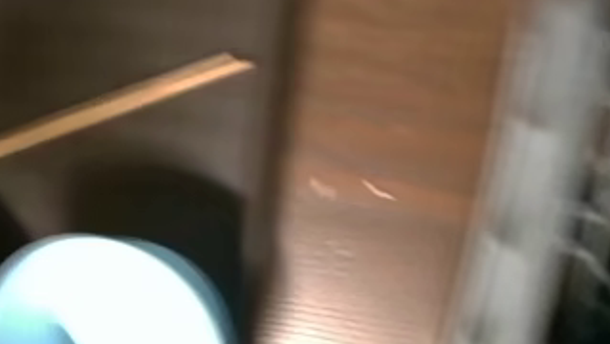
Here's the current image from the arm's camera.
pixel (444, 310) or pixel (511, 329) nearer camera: pixel (511, 329)
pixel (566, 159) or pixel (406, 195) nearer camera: pixel (566, 159)
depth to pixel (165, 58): 30 cm
